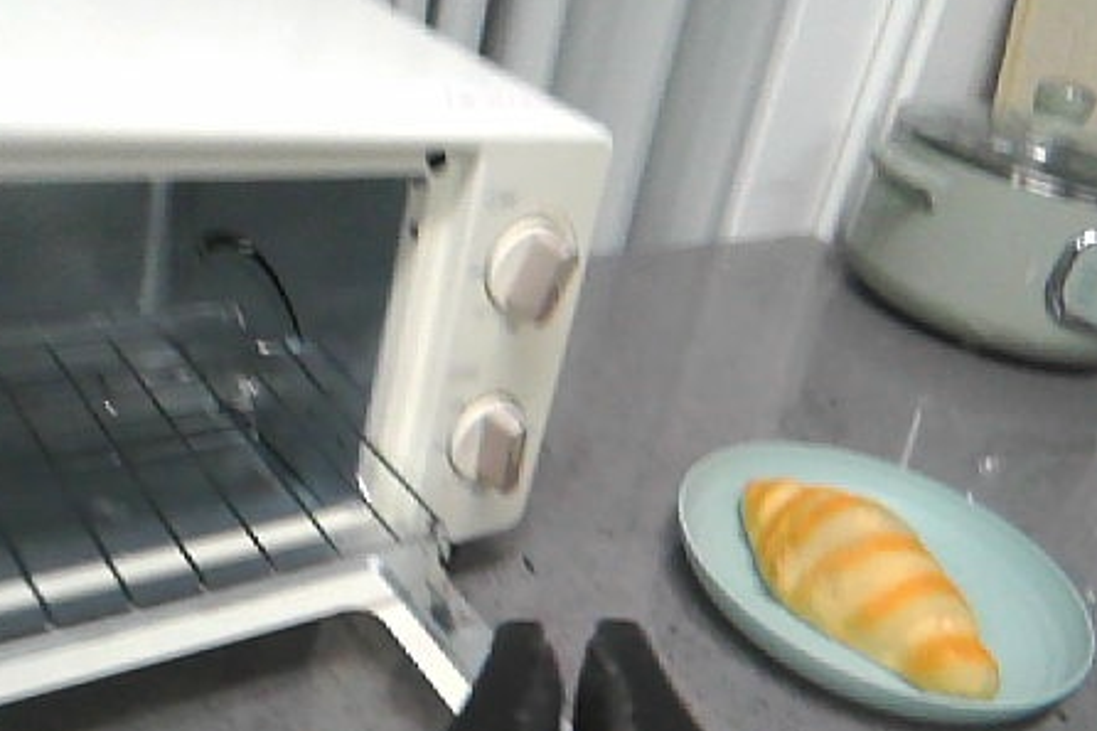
**Question:** What's the actual width across the bread @ (x=837, y=555)? In centimetres, please.
**Answer:** 6.2 centimeters, roughly.

**Question:** Who's closer to the camera, the pot @ (x=1007, y=227) or the pale blue plate @ (x=1034, y=621)?
**Answer:** The pale blue plate is closer to the camera.

**Question:** What's the distance from my viewpoint to the bread @ (x=837, y=555)? In centimetres, please.
**Answer:** It's about 55.2 centimeters away.

**Question:** Kindly provide the distance between the pale blue plate @ (x=1034, y=621) and the pot @ (x=1007, y=227). In centimetres, please.
**Answer:** They're about 34.2 centimeters apart.

**Question:** How long is the bread @ (x=837, y=555), measured along its longest visible side? In centimetres, please.
**Answer:** I'd say 13.5 centimeters.

